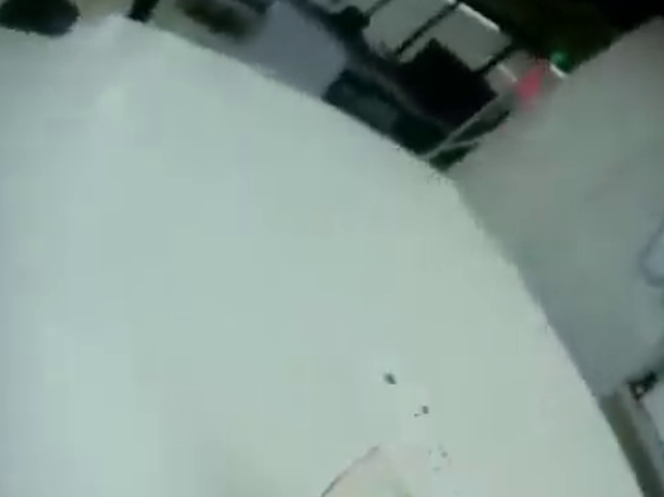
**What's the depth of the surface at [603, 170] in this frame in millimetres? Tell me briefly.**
Its depth is about 1913 millimetres.

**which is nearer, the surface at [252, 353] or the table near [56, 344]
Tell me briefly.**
The table near [56, 344].

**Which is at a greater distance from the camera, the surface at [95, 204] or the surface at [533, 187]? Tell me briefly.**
I'd go with the surface at [533, 187].

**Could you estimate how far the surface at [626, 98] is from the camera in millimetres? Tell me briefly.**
The surface at [626, 98] sits about 1818 millimetres away.

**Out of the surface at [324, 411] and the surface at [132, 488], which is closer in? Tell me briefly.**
It looks like the surface at [132, 488] is nearer.

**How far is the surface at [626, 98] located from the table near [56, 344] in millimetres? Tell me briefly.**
Estimated: 2719 millimetres.

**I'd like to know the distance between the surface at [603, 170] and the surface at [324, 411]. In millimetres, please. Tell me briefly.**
Roughly 2412 millimetres in a straight line.

